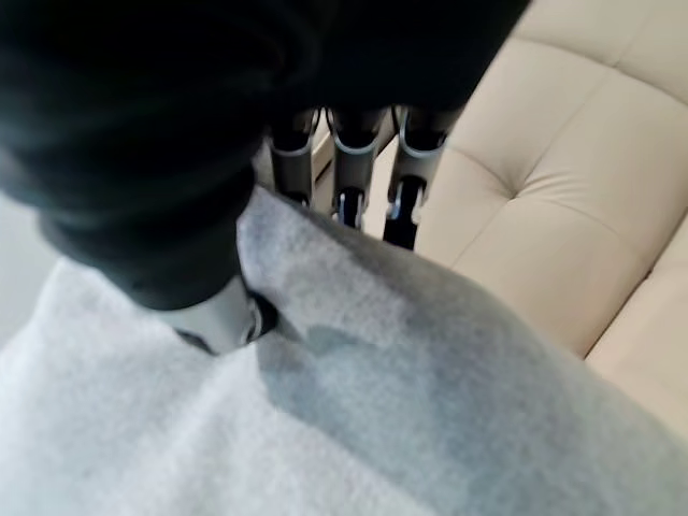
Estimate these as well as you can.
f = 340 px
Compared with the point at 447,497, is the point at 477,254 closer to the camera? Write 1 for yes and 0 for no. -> 0
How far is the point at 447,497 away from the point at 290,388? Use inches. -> 1.9
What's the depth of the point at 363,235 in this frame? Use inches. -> 4.2
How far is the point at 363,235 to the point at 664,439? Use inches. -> 3.9
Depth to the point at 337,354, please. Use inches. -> 4.0
